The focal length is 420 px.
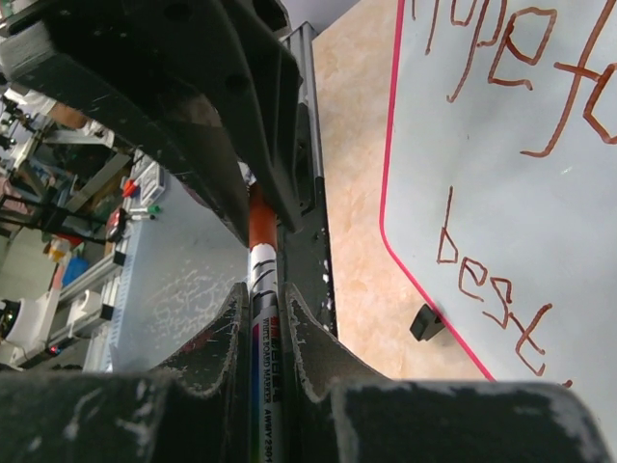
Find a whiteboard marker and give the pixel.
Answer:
[265, 338]

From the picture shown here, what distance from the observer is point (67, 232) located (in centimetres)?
335.7

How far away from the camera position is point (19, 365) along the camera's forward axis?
950mm

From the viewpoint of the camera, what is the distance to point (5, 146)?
9.612 ft

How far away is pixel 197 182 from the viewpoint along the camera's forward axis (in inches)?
6.61

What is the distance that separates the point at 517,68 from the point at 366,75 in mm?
389

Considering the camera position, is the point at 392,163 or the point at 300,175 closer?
the point at 392,163

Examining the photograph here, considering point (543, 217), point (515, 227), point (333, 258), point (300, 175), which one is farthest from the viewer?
point (300, 175)

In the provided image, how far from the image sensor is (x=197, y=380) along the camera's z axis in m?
0.067

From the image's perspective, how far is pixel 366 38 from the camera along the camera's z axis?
602 mm

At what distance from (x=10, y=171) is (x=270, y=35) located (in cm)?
361.7

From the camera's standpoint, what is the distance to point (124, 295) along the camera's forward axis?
2.565ft

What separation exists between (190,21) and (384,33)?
52.6 centimetres

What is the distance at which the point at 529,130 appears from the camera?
0.669 ft

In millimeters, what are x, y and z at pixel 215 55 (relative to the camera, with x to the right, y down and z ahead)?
(-29, -54, 126)

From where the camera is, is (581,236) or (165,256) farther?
(165,256)

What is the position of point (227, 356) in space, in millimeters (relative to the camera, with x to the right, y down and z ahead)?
(-16, 25, 81)

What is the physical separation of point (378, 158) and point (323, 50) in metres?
0.281
